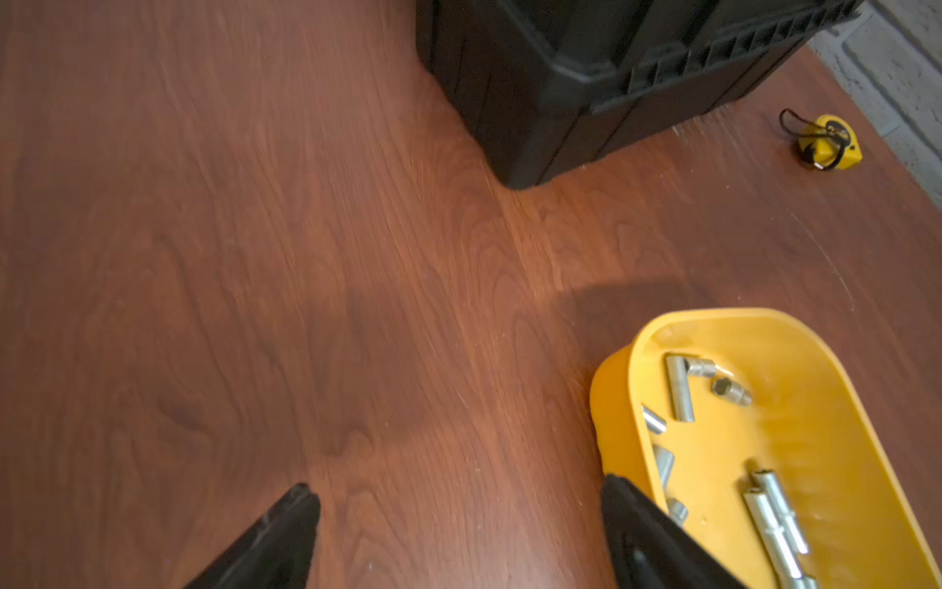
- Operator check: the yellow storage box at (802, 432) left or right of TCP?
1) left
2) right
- 2) right
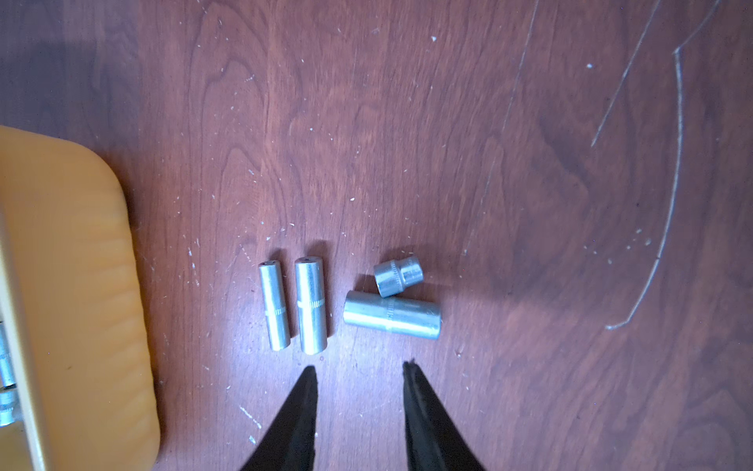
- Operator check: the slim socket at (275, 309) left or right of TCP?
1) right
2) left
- 2) left
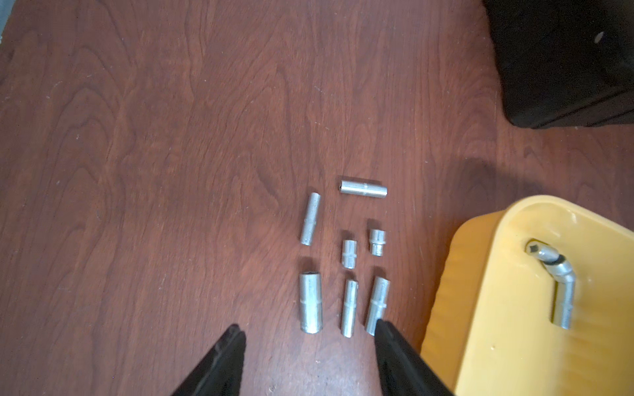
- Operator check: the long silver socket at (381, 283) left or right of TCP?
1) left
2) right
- 2) right
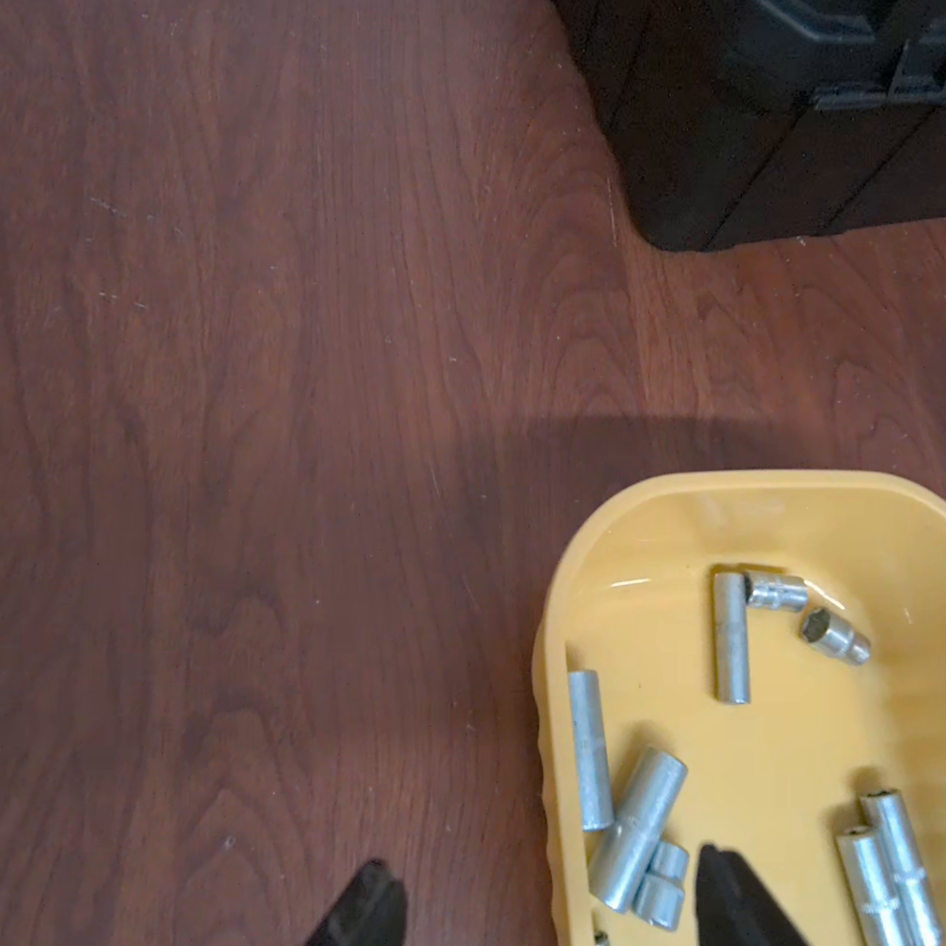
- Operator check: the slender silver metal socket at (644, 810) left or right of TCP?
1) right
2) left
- 1) right
